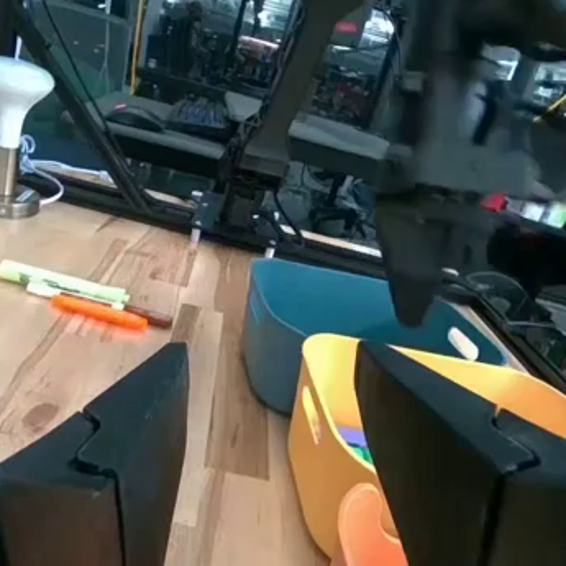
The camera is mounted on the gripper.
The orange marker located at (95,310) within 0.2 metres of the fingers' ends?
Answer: no
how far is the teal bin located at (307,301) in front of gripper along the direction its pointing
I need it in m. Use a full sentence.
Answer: In the gripper's forward direction, the gap from the tips to the teal bin located at (307,301) measures 0.372 metres.
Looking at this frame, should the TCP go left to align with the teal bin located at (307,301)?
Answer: no
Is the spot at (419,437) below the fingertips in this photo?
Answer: Yes.
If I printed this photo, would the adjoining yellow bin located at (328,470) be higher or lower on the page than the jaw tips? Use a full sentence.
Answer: In the photo, the adjoining yellow bin located at (328,470) appears lower than the jaw tips.
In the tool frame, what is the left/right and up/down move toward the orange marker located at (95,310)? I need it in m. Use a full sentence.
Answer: The in-plane displacement from the gripper axis to the orange marker located at (95,310) amounts to 0.122 metres left and 0.143 metres down.
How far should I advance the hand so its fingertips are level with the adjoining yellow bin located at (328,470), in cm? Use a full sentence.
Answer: Along the gripper's pointing direction, the adjoining yellow bin located at (328,470) lies ahead of the fingertips by 13.3 centimetres.
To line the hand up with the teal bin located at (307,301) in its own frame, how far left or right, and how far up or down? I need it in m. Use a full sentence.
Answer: In the end effector's frame, pointing the fingers straight at the teal bin located at (307,301) calls for a shift of 0.071 metres right and 0.149 metres down.
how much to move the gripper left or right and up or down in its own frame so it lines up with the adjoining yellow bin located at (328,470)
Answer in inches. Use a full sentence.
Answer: The sideways and vertical offset from the gripper's axis to the adjoining yellow bin located at (328,470) is 1.8 inches right and 5.6 inches down.
